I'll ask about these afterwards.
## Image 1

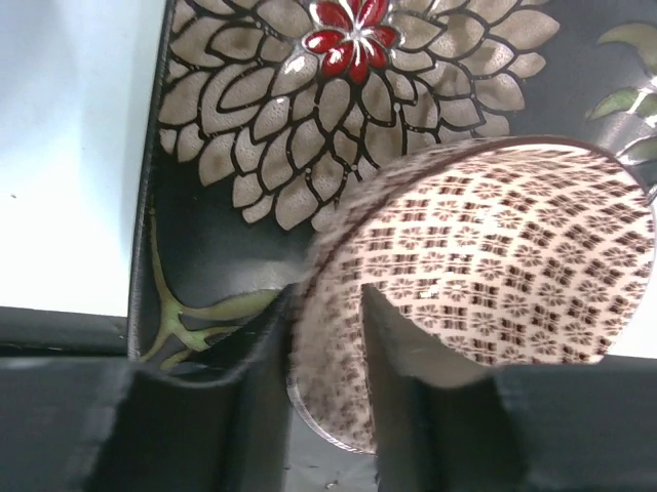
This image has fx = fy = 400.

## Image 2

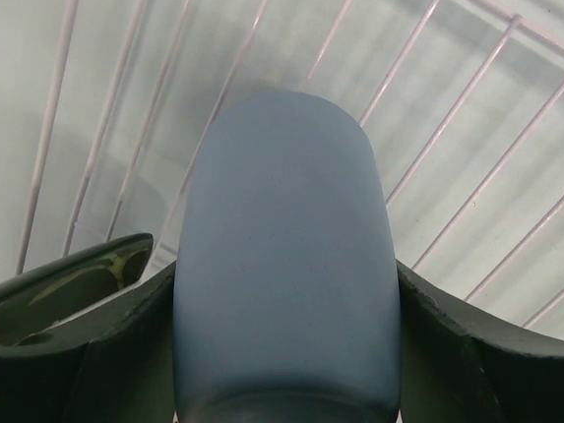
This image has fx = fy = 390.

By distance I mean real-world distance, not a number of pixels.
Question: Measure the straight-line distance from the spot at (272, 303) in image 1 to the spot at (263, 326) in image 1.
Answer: 2.1 cm or so.

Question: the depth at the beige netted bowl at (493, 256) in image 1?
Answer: 16.5 cm.

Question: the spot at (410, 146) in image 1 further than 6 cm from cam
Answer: yes

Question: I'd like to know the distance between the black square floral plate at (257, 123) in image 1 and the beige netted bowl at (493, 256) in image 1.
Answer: ~10.8 cm

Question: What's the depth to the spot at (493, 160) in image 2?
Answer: It's about 17.7 cm away.

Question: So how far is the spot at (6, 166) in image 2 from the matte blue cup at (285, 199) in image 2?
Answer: Around 22.4 cm.

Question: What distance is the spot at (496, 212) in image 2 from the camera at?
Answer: 18.6 cm from the camera.

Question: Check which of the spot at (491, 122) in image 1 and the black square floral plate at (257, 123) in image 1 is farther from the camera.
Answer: Probably the spot at (491, 122) in image 1.

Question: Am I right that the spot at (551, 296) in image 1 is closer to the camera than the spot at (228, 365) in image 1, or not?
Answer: no

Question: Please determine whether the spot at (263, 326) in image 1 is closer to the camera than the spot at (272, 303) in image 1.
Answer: yes

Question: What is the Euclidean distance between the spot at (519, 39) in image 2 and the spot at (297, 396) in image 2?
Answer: It's about 16.4 cm.

